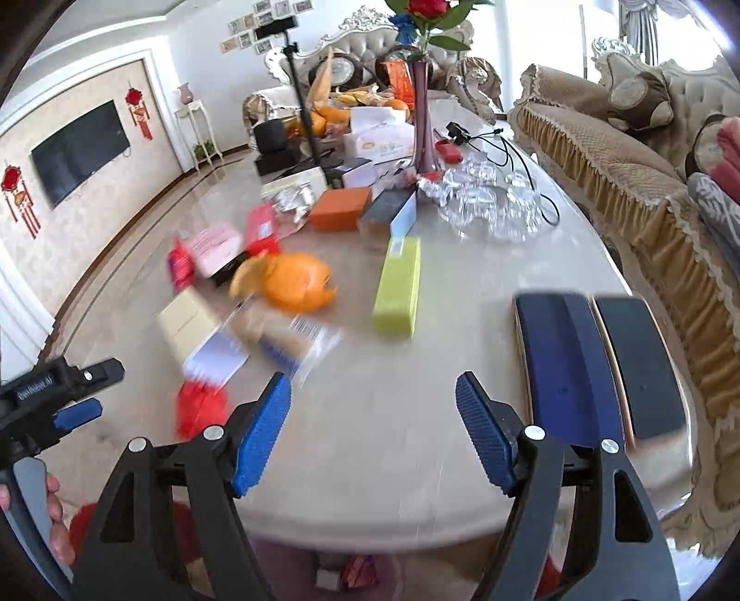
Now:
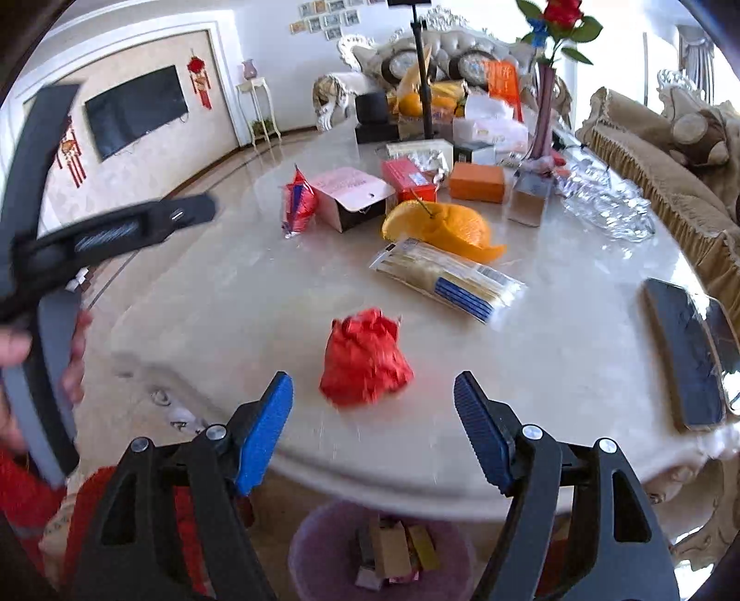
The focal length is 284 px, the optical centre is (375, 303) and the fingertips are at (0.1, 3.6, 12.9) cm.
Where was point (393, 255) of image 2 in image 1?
[237, 315]
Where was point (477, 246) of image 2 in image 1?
[296, 299]
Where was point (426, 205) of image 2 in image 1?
[261, 261]
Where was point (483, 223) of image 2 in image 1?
[316, 267]
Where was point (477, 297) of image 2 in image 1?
[287, 354]
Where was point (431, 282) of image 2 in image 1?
[255, 342]
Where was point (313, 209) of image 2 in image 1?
[190, 272]
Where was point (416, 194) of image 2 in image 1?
[262, 247]
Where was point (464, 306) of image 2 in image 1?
[280, 362]
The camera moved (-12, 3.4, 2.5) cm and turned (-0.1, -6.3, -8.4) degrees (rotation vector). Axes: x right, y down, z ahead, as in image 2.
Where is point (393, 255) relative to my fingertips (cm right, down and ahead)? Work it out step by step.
Match in image 1: (237, 315)
Lens distortion: too large to triangulate
Depth ≈ 23.9 cm
Right of the camera = (x - centre x) * depth / focal length = (393 - 375) * 23.9 / 284 = 1.5 cm
Down from the camera = (y - centre y) * depth / focal length = (255 - 303) * 23.9 / 284 = -4.0 cm
Offset = (right, down, depth) - fingertips = (1.5, -4.0, 23.9) - (0.1, 3.6, 12.9) = (1.4, -7.6, 11.0) cm
Between the fingers? no
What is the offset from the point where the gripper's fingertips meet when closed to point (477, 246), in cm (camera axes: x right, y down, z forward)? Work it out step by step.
Match in image 1: (296, 299)
Lens distortion: small
Without the rotation = (296, 299) rotated by (0.1, 6.3, 8.4) degrees = (330, 290)
Disparity in x = 330 - 477 = -147 px
Pixels from centre = 330 - 375 = -45 px
Depth = (focal length * move right - pixels from centre * move ahead) / disparity = (284 * (-12) - (-45) * 2.5) / (-147) = (-3408 - (-112.5)) / (-147) = -3295.5 / (-147) = 22.4 cm
Right of the camera ≈ 8.6 cm
Down from the camera ≈ -4.8 cm
Offset = (right, down, depth) - fingertips = (8.6, -4.8, 22.4) - (0.1, 3.6, 12.9) = (8.5, -8.4, 9.5) cm
Between the fingers? no
